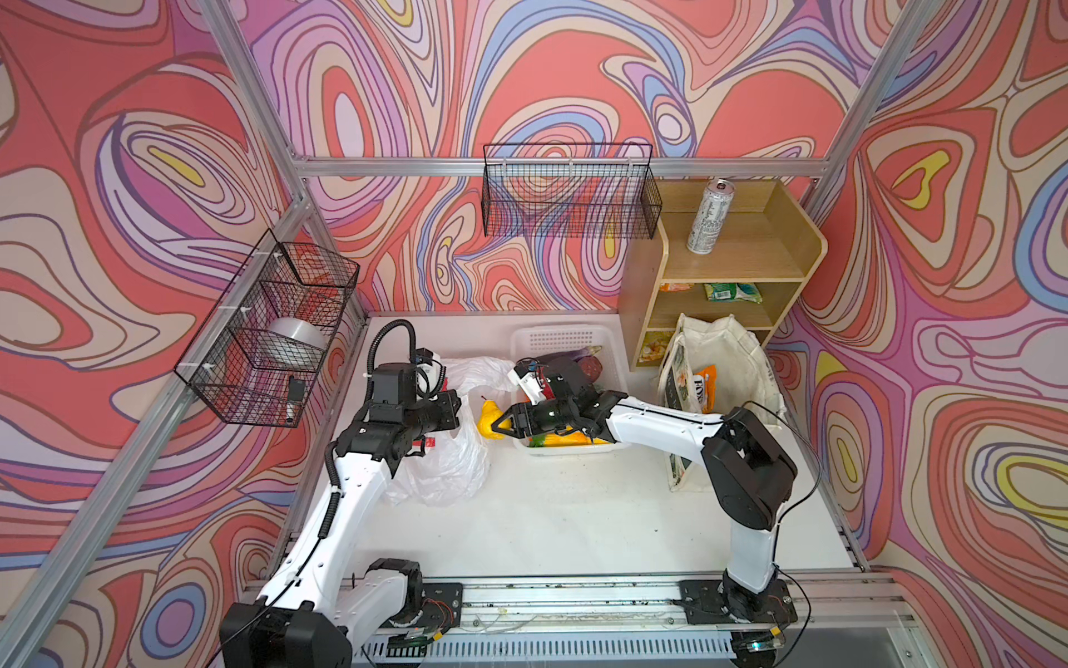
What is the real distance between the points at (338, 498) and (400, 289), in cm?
84.3
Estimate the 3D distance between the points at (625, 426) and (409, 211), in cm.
76.5
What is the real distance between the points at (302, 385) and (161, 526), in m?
0.28
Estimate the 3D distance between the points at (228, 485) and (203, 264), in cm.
39.2
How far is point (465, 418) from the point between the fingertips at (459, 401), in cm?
4.2
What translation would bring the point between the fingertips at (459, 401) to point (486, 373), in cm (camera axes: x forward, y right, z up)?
3.7, 4.8, 5.3
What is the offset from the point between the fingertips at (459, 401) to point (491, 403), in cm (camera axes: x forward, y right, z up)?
6.0, 5.6, -1.3
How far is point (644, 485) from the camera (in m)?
0.90
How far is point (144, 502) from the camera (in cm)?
57.9
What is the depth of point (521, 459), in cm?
93.7
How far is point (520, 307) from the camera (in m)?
1.27
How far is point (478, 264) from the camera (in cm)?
115.4
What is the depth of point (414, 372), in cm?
63.0
